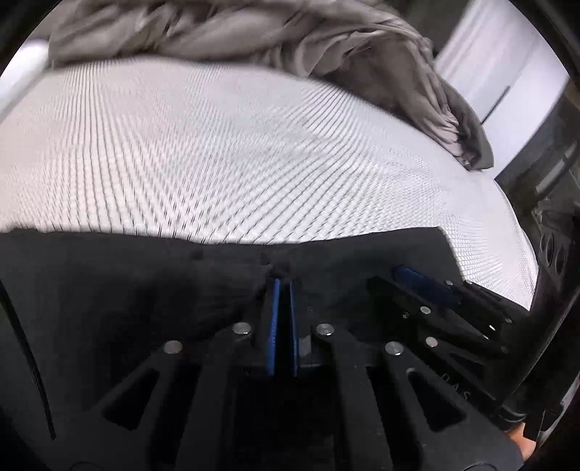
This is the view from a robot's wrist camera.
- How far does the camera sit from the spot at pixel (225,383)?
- 0.052m.
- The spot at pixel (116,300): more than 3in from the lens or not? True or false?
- True.
